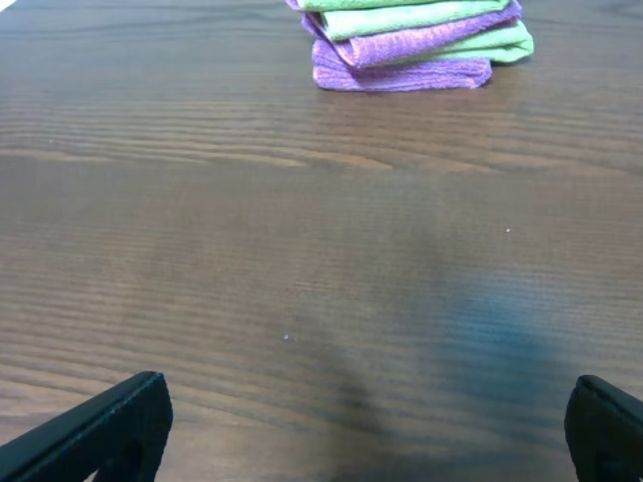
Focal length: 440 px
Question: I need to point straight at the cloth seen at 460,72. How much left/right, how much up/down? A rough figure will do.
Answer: 3 in right, 2 in up

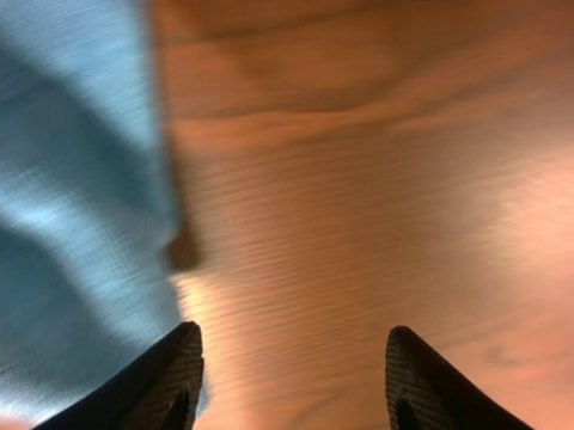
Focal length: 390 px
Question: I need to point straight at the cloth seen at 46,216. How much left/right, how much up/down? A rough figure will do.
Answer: 4 in left, 0 in up

